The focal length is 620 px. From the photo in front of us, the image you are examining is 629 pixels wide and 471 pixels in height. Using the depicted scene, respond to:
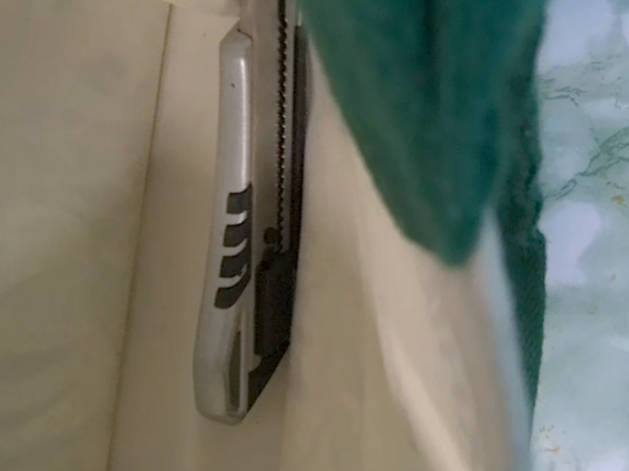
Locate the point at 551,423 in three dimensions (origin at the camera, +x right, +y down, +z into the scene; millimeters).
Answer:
(91, 68, 226)

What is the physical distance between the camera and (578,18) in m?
0.21

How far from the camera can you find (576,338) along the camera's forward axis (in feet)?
0.73

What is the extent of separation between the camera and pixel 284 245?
23.4 cm

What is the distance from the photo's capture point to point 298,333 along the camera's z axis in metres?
0.24

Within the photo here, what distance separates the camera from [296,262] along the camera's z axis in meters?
0.24

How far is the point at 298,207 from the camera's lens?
235 millimetres

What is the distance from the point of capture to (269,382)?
0.24 meters

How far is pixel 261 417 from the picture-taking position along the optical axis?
24.8cm

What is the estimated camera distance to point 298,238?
0.24 m
